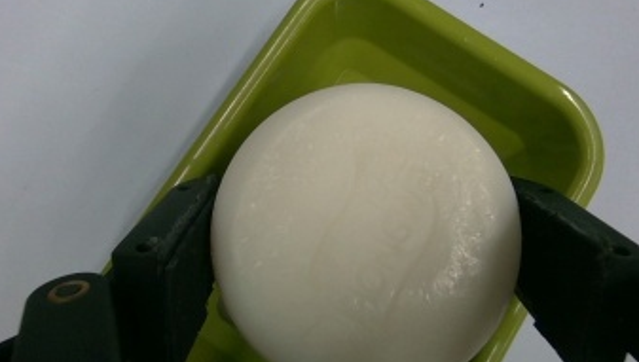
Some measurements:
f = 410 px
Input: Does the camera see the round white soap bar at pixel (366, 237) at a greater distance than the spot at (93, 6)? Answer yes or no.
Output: no
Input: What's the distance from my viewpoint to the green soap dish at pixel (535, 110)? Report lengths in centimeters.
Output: 11.8 cm
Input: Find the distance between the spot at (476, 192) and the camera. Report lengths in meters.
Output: 0.078 m
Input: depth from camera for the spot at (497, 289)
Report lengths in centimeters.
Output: 7.7 cm
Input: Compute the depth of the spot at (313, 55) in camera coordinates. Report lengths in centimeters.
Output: 12.7 cm
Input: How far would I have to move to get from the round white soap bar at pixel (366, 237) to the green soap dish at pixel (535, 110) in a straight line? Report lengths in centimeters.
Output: 7.5 cm
